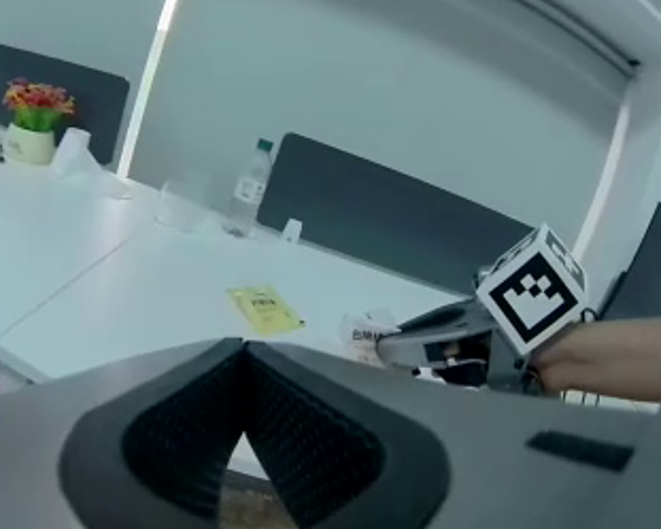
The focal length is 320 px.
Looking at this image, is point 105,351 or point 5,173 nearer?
point 105,351

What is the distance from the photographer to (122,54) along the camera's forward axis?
0.768 meters

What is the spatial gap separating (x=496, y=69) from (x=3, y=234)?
1360 mm

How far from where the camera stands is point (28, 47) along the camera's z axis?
67.7 cm

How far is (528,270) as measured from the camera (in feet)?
0.824

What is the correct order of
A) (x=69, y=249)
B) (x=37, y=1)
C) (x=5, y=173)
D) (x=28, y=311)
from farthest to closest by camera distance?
1. (x=37, y=1)
2. (x=5, y=173)
3. (x=69, y=249)
4. (x=28, y=311)

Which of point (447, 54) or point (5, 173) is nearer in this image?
point (5, 173)

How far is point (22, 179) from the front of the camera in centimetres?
42.9

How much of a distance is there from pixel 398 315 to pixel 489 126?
77.1cm

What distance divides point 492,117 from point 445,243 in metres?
0.522

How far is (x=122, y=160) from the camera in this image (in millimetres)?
919

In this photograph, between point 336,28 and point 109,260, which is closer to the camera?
point 109,260

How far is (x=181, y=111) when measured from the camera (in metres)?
0.880

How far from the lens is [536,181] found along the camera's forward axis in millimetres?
1115

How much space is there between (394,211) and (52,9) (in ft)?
4.595

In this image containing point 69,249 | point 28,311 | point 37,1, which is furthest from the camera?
point 37,1

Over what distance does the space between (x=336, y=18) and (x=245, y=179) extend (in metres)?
0.654

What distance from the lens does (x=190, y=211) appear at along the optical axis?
585 mm

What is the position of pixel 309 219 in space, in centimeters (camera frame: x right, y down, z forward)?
(-4.9, -10.6, 77.2)

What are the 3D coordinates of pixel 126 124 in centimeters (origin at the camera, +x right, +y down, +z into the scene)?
(-68.8, -46.6, 87.1)

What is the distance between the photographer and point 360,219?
0.788 metres

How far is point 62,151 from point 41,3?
2.840 ft

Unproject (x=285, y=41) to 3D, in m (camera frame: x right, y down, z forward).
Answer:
(-0.108, -0.686, 0.836)
